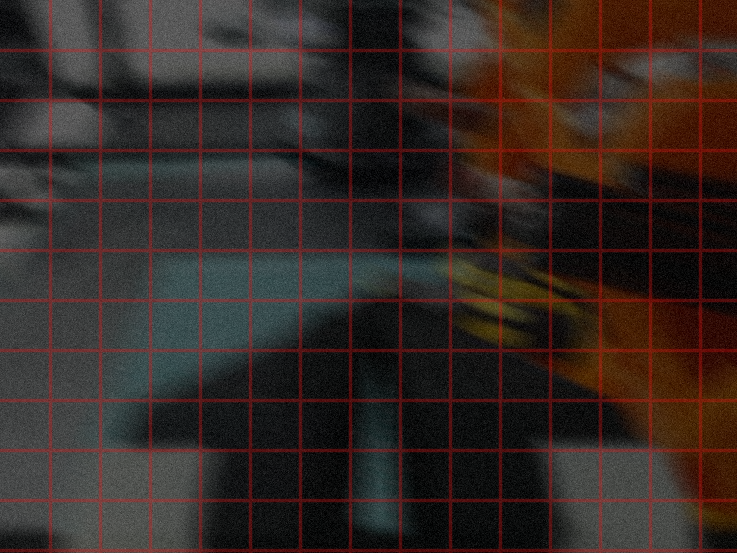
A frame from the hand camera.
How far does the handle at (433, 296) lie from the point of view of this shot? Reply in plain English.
The camera's distance to the handle at (433, 296) comes out to 30.4 centimetres.

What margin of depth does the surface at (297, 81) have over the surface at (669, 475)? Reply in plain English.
The additional distance from the camera to the surface at (297, 81), beyond the surface at (669, 475), is 75.9 centimetres.

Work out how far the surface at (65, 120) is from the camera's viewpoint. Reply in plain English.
Relative to the camera, the surface at (65, 120) sits at a depth of 79.4 centimetres.

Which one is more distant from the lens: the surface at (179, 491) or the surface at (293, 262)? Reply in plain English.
Checking the surface at (179, 491) against the surface at (293, 262), the farther from the camera turns out to be the surface at (293, 262).

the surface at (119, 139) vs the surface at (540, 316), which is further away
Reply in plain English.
Of the surface at (119, 139) and the surface at (540, 316), the camera is farther from the surface at (119, 139).

